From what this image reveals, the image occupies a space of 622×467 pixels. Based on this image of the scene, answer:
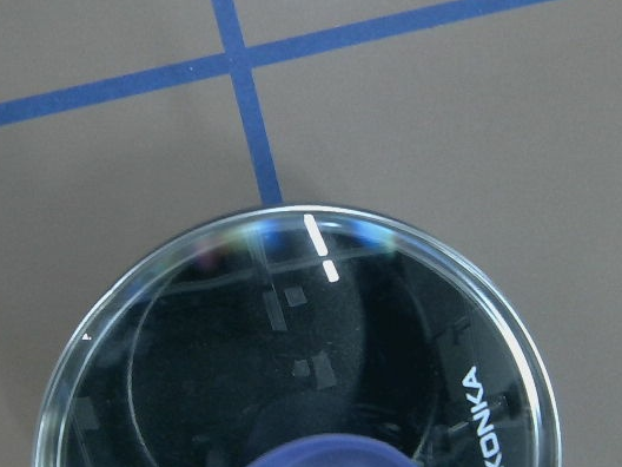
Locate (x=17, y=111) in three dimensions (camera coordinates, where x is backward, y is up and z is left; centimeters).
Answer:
(-24.5, 5.6, 13.5)

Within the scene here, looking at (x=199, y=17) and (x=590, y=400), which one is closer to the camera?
(x=199, y=17)

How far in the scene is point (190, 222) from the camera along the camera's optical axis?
10.12 inches

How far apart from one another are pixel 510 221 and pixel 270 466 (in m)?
0.182

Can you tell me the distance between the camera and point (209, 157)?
0.257m

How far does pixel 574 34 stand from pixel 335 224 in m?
0.165

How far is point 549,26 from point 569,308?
14.1 cm

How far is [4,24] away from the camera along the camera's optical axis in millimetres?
242

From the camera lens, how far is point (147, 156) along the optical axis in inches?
9.97

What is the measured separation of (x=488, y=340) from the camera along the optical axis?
0.739 ft

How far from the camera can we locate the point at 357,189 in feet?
0.875

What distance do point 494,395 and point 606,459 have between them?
115 mm

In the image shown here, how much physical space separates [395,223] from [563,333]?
5.05 inches

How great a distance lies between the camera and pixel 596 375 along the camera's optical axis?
0.287 metres

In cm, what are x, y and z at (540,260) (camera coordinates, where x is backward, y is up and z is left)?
(-28.1, -1.3, -11.5)

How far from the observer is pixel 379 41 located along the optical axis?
0.869ft

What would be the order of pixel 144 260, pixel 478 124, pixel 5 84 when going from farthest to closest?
1. pixel 478 124
2. pixel 5 84
3. pixel 144 260

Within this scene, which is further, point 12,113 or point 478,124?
point 478,124

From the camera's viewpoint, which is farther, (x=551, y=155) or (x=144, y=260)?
(x=551, y=155)

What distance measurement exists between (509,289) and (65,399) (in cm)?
21.0

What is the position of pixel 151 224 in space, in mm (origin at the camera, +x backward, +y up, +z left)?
(-255, 4, 75)

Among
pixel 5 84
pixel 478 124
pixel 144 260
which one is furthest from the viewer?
pixel 478 124

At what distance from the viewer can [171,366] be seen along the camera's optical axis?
8.77 inches
